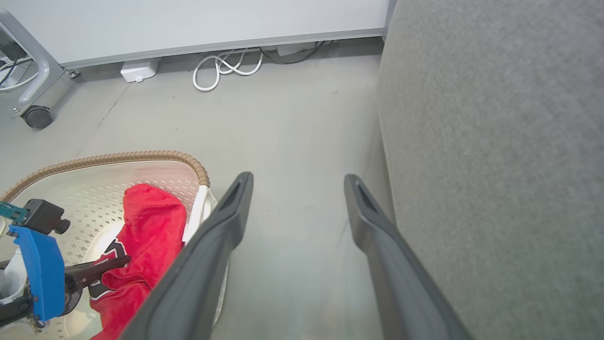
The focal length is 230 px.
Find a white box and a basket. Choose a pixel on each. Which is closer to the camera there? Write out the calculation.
White box: at (139, 70), depth ≈ 64.1 cm
Basket: at (82, 184), depth ≈ 31.3 cm
Depths: 31.3 < 64.1
Answer: basket
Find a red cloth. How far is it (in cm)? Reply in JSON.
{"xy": [149, 236], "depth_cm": 31.0}
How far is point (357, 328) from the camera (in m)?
0.286
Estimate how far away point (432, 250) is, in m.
0.154
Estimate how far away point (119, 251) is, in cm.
30.7
